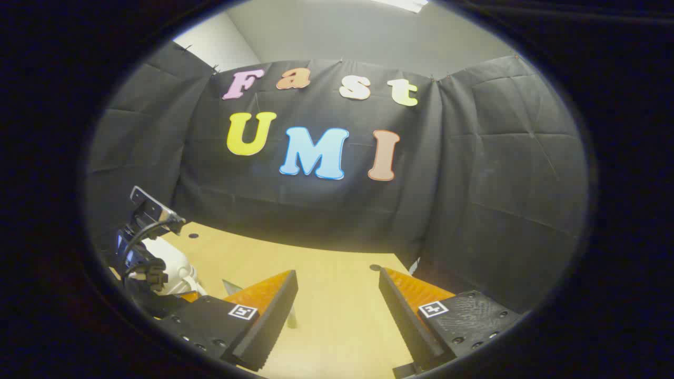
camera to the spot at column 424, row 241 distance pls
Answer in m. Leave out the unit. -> 1.082
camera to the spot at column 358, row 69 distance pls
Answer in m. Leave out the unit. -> 1.076
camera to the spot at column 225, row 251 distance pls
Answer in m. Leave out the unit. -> 0.550
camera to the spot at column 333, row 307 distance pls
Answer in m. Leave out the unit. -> 0.390
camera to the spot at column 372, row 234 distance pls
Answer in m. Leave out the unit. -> 1.017
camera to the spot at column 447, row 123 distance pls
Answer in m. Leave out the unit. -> 1.027
